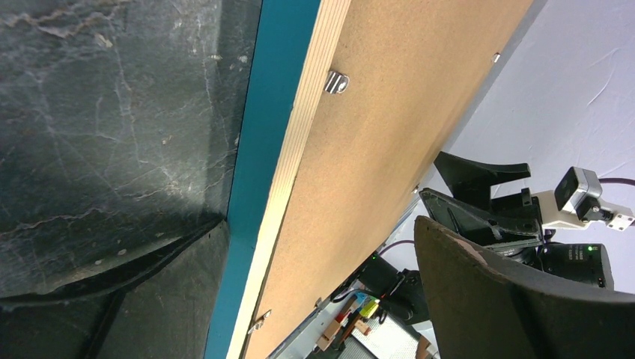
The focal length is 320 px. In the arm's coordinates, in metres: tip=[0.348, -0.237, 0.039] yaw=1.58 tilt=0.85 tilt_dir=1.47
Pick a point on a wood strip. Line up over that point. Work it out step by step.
Wood strip: pixel (320, 57)
Spot straight below the gripper: (289, 198)
Gap right in the picture ≈ 0.018 m
Gap up in the picture ≈ 0.071 m
Picture right, in the arm's axes = (cos(yaw), sin(yaw)) = (cos(1.58), sin(1.58)) = (-0.009, 1.000)
Picture up, in the arm's axes = (-sin(yaw), cos(yaw)) = (-1.000, -0.009)
Move = gap right · picture right + gap up · picture up = 0.018 · (-0.009, 1.000) + 0.071 · (-1.000, -0.009) = (-0.071, 0.017) m
New position = tip + move = (0.348, -0.237) + (-0.071, 0.017) = (0.277, -0.220) m
Distance to move = √((-0.071)² + 0.017²) = 0.073 m
Lined up before moving (within 0.02 m)? 0.073 ≥ 0.02, so no
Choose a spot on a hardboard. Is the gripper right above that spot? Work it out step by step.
Hardboard: pixel (417, 46)
Spot straight below the gripper: (289, 198)
Gap right in the picture ≈ 0.109 m
Gap up in the picture ≈ 0.028 m
Picture right, in the arm's axes = (cos(yaw), sin(yaw)) = (cos(1.58), sin(1.58)) = (-0.009, 1.000)
Picture up, in the arm's axes = (-sin(yaw), cos(yaw)) = (-1.000, -0.009)
Move = gap right · picture right + gap up · picture up = 0.109 · (-0.009, 1.000) + 0.028 · (-1.000, -0.009) = (-0.029, 0.109) m
New position = tip + move = (0.348, -0.237) + (-0.029, 0.109) = (0.319, -0.128) m
Distance to move = √((-0.029)² + 0.109²) = 0.113 m
Lined up (within 0.02 m)? 0.113 ≥ 0.02, so no
